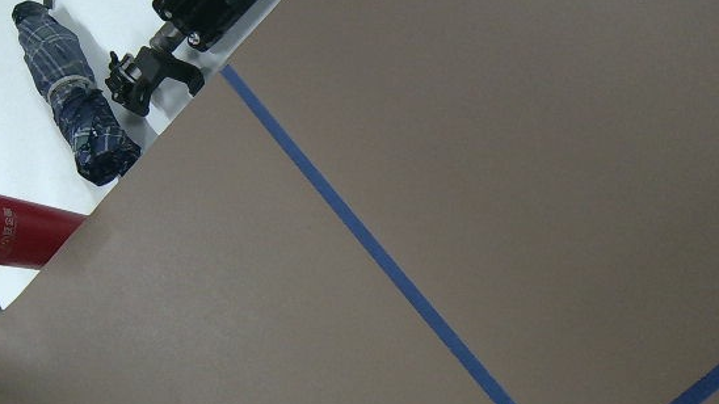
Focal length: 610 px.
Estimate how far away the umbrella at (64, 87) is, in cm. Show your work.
True size ≈ 5.4 cm
Opposite edges: (44, 98), (92, 73)
Apparent size = √((92 − 44)² + (98 − 73)²) = 54 px
Distance from the camera = focal length × true size ÷ apparent size = 610 × 5.4 ÷ 54 = 61.0 cm
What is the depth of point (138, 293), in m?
0.495
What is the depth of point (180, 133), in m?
0.496
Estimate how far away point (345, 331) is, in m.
0.428
